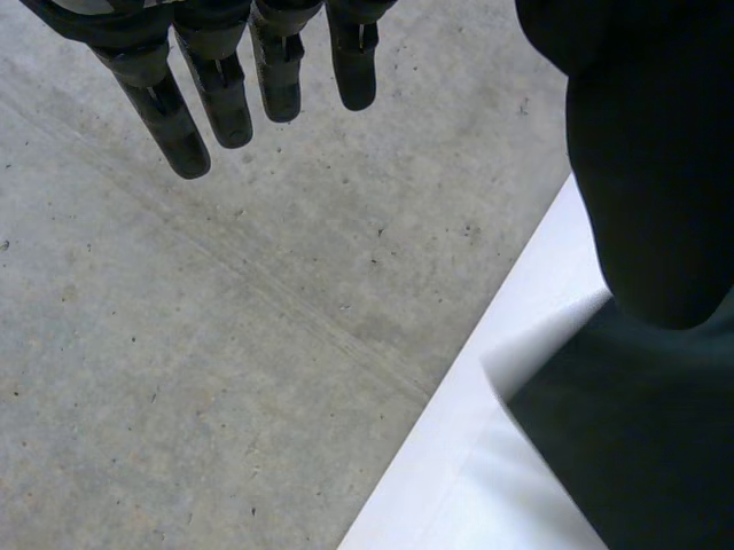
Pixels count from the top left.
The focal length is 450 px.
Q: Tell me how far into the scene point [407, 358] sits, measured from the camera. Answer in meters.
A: Around 0.547 meters
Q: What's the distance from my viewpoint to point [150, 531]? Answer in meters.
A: Around 0.465 meters
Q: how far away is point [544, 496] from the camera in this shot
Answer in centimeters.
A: Around 25.0 centimeters
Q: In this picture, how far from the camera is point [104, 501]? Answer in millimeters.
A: Around 462 millimeters
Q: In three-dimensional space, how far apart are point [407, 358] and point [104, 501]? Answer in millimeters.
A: Around 358 millimeters
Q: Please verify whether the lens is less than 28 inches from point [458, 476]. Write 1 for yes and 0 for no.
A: 1
